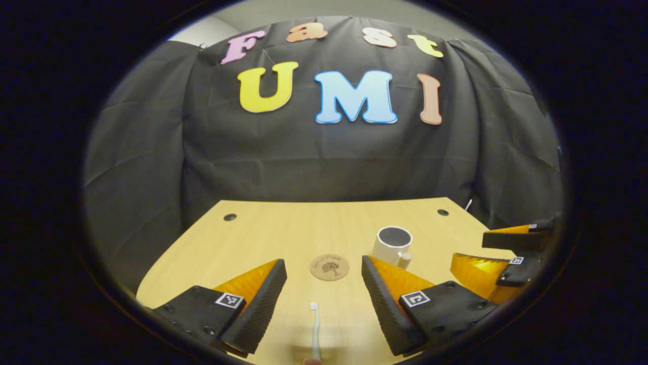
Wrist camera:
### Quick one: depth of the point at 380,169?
65.7 centimetres

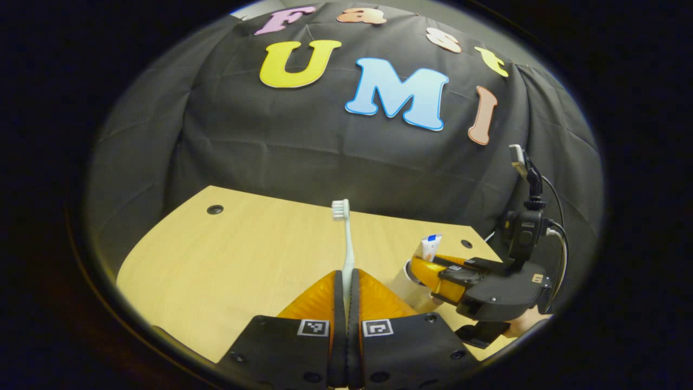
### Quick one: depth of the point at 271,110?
62.1 centimetres

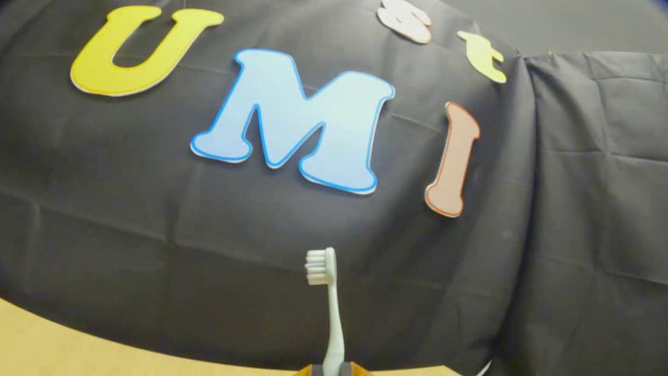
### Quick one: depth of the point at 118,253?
48.9 centimetres

